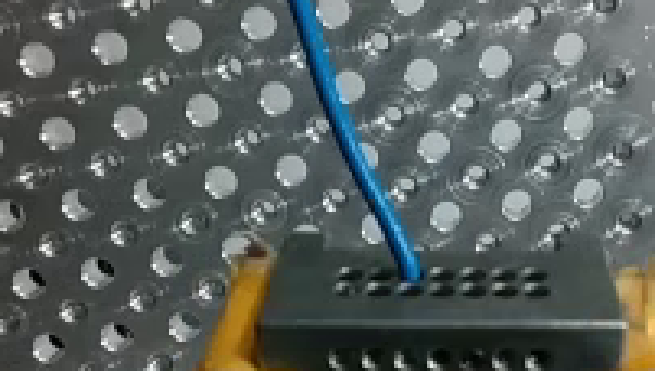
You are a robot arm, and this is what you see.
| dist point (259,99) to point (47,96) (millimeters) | 57 |
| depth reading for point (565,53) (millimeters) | 258 |
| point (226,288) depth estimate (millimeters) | 284 |
